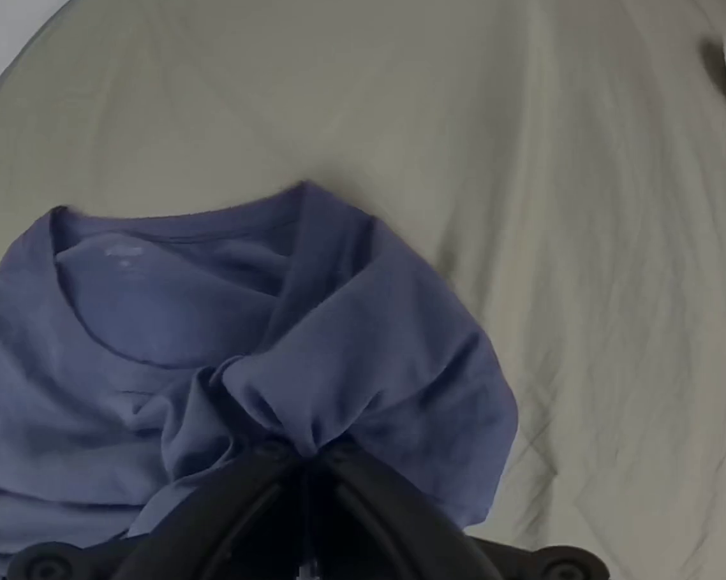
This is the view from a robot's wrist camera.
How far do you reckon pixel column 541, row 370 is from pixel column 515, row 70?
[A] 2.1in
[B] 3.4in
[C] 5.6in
C
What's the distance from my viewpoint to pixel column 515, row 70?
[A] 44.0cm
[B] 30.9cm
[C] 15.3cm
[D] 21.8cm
C
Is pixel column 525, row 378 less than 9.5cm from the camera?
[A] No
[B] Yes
A
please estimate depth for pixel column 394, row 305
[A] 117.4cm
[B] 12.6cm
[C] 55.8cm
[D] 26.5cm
B
